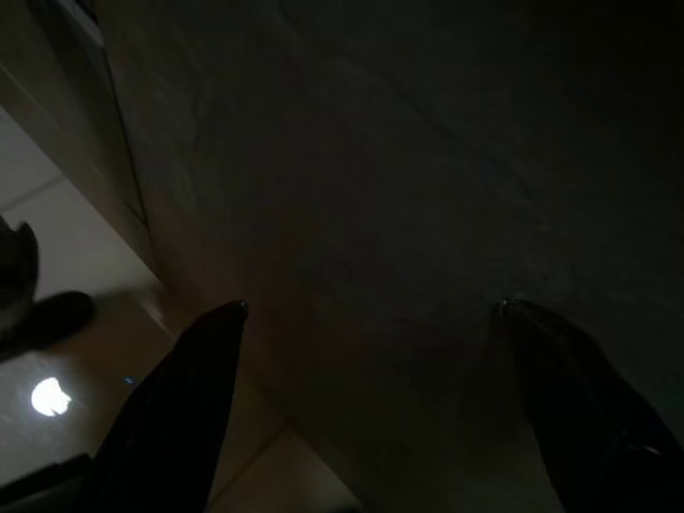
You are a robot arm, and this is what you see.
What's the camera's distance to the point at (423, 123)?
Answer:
I'd say 10.3 cm.
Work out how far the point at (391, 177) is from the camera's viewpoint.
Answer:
Roughly 12.1 cm from the viewpoint.
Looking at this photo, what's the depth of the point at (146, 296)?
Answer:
I'd estimate 70.1 cm.
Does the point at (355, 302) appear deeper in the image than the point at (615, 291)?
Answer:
Yes.
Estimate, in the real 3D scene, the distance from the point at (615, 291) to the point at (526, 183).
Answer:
Somewhere around 3.2 cm.
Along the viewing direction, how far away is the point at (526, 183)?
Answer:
Depth: 9.4 cm.
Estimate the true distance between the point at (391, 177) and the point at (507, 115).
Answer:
approx 4.0 cm
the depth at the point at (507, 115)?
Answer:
It's about 8.7 cm away.
